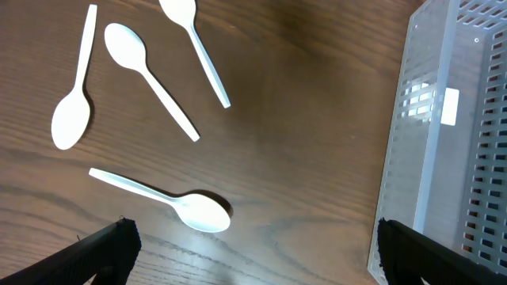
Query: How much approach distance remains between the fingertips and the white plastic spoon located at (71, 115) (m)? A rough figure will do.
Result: 0.19 metres
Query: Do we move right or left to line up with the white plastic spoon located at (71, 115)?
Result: left
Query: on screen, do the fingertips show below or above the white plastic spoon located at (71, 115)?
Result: below
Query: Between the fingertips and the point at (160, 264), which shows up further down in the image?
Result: the point at (160, 264)
